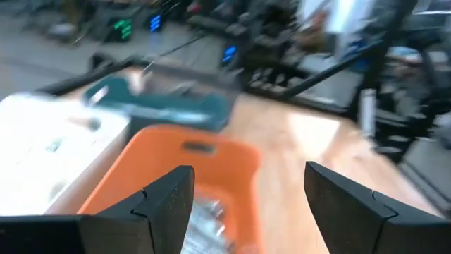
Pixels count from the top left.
Q: Depth of the orange tray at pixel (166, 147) from the viewer?
1) 29.1 centimeters
2) 47.9 centimeters
A: 1
Q: What's the left-right separation from the fingertips to the orange tray?
1) right 8.8 centimeters
2) left 8.8 centimeters
A: 2
